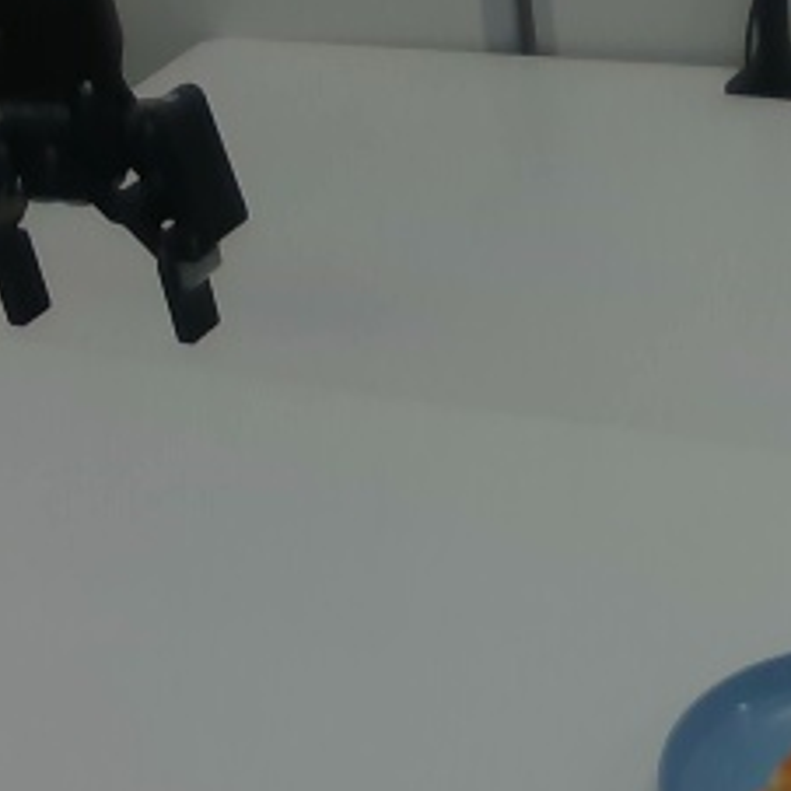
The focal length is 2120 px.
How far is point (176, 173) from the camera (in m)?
0.81
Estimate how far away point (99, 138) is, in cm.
82.3
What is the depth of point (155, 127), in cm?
80.4
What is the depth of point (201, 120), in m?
0.82
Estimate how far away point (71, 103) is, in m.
0.82
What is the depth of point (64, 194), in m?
0.85
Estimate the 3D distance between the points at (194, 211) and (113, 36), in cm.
7.4
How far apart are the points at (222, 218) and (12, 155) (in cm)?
8.9
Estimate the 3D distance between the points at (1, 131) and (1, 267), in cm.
7.1
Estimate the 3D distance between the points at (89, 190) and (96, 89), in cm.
4.1
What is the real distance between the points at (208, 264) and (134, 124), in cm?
6.5
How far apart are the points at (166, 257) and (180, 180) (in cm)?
3.8
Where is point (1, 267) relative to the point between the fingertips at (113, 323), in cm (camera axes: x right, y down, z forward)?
-4.7, -2.4, 0.0
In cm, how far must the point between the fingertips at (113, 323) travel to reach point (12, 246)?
5.5
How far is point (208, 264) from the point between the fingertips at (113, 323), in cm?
6.3
